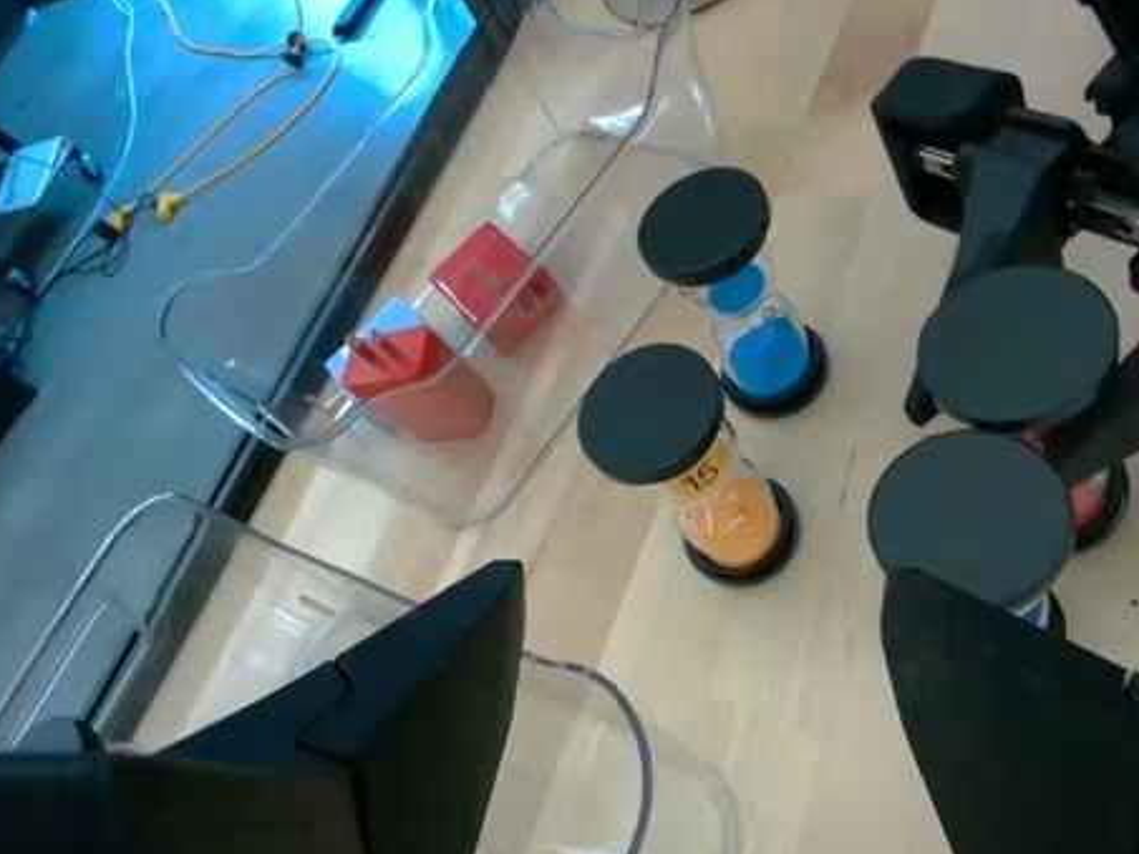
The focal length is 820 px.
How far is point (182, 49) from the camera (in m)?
3.18
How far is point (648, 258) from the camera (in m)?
0.28
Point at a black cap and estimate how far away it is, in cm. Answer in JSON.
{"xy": [709, 217], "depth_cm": 27.6}
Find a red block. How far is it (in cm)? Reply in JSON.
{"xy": [485, 268], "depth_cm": 42.1}
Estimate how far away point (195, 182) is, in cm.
260.9
